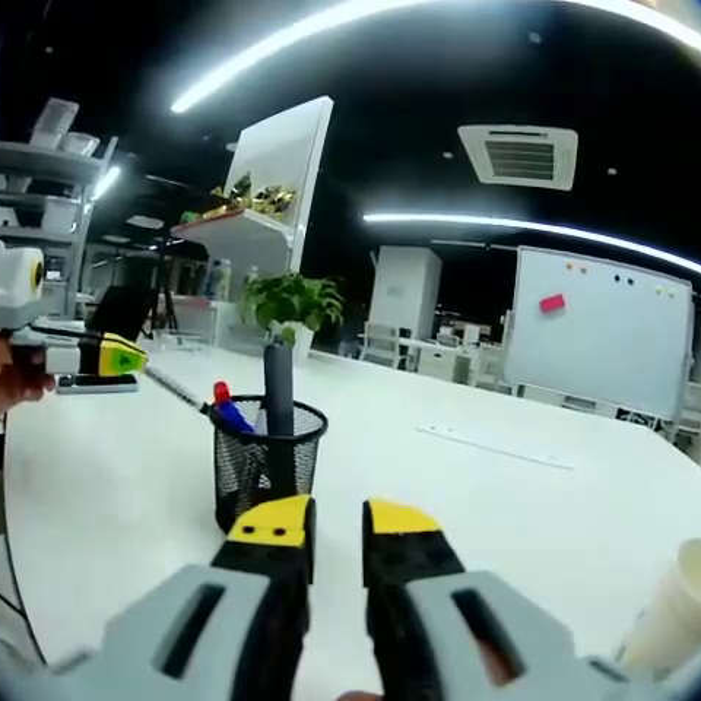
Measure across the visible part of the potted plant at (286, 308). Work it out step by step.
Physical span ~ 22.9 cm
Endpoints: (267, 329), (315, 279)
Span in pixels = sqrt((315 - 267)**2 + (329 - 279)**2) = 69 px
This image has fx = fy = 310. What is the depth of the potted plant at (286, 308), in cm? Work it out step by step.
Depth = focal length * physical span / span in pixels = 310 * 22.9 / 69 = 102.9 cm
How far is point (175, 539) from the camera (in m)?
0.172
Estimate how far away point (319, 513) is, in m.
0.251
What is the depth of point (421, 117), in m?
1.936
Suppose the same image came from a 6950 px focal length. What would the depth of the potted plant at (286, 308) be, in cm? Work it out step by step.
Depth = focal length * physical span / span in pixels = 6950 * 22.9 / 69 = 2306.6 cm
